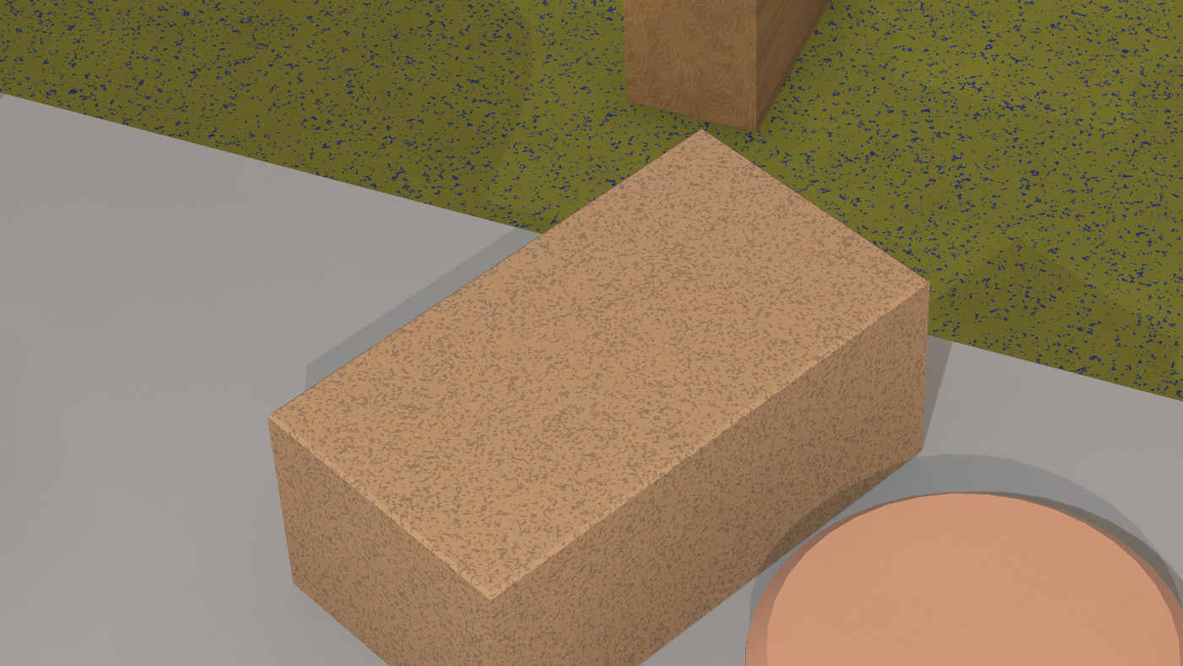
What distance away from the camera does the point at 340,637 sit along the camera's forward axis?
67.1cm

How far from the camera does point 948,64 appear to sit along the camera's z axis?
82.40 inches

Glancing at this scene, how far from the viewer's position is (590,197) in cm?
201.9

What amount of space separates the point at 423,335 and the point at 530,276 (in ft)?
0.09

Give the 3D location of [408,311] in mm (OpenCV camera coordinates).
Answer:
(-41, -5, 736)

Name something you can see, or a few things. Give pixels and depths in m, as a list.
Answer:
- box (606, 425): 0.638 m

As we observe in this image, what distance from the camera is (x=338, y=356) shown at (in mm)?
727

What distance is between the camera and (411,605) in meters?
0.64

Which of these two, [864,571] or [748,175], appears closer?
[864,571]

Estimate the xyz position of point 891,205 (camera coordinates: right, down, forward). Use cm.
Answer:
(18.2, -7.7, 200.4)

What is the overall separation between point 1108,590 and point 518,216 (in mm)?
1395

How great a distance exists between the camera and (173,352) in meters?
0.73

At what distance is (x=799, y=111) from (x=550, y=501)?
57.40 inches

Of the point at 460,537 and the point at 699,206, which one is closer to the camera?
the point at 460,537

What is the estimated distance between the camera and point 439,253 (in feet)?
2.46

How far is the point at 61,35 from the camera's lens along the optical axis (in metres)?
2.15

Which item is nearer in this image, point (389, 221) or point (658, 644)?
point (658, 644)

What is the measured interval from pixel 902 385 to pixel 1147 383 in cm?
124.0
